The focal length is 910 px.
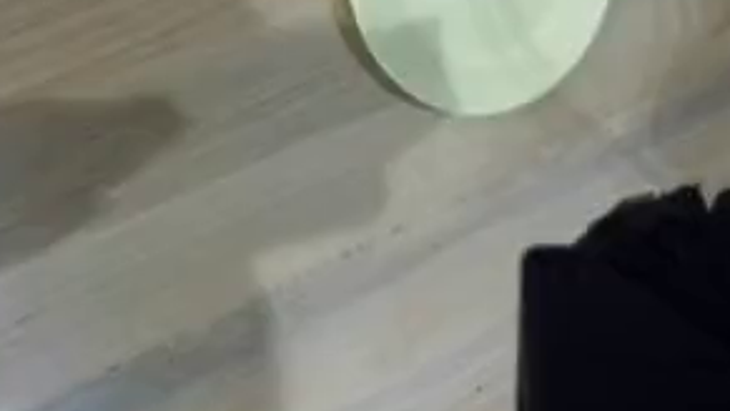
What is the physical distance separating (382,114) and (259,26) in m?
0.06

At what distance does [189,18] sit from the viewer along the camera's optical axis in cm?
29.0

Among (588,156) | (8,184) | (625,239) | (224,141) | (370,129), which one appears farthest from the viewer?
(588,156)

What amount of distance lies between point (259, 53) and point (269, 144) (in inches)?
1.21

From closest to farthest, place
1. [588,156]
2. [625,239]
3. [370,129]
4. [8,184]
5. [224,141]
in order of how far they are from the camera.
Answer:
[625,239], [8,184], [224,141], [370,129], [588,156]

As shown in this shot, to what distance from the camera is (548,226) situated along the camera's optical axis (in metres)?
0.38

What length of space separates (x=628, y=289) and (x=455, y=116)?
19.6 cm

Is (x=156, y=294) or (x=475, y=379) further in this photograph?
(x=475, y=379)

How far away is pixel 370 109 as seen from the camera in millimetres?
326

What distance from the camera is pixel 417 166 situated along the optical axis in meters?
0.34

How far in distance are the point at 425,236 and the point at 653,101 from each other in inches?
4.81

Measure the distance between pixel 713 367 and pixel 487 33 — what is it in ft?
0.72

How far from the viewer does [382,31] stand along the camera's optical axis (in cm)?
31.5

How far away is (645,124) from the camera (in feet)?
1.27

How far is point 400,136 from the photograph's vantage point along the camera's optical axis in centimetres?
33.5

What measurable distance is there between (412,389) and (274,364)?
0.204ft

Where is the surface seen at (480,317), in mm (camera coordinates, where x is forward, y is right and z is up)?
(377, 48, -46)

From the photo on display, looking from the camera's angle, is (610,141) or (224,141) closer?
(224,141)

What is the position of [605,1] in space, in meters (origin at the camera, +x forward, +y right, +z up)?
(0.351, 0.096, 0.081)

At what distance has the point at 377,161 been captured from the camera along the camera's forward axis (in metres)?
0.33

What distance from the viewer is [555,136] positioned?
36.7 centimetres

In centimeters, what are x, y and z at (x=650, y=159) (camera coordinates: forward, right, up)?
(39.5, 12.8, 2.0)
